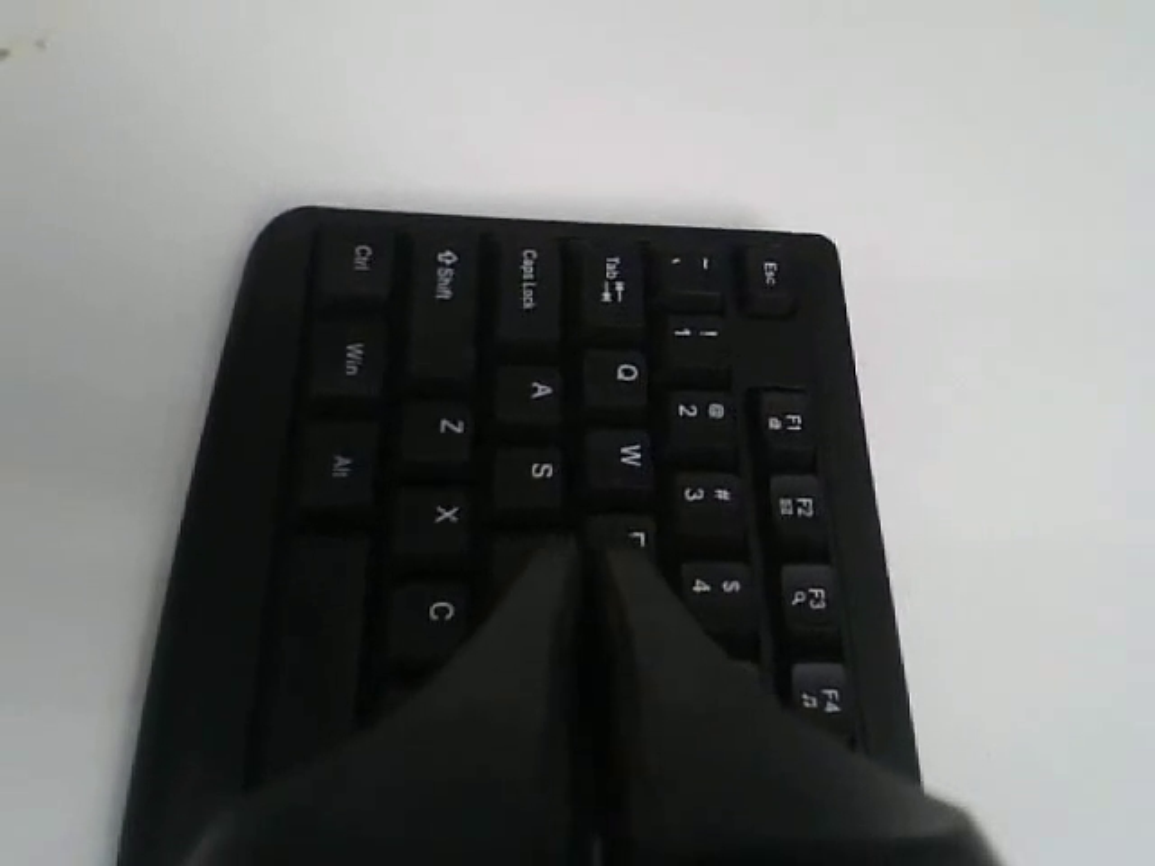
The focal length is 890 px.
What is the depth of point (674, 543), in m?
0.182
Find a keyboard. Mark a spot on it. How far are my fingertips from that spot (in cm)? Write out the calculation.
Where the fingertips would meet: at (588, 646), depth ≈ 12.0 cm
Keyboard: at (452, 392), depth ≈ 19.2 cm
Forward = object depth − fingertip depth = 19.2 − 12.0 = 7.2 cm
Right of the fingertips ≈ -2.8 cm
Down from the fingertips ≈ -3.5 cm
Straight-line distance = √(forward² + right² + down²) = √(7.2² + (-2.8)² + (-3.5)²) = 8.5 cm
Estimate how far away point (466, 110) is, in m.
0.243
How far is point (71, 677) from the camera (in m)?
0.174
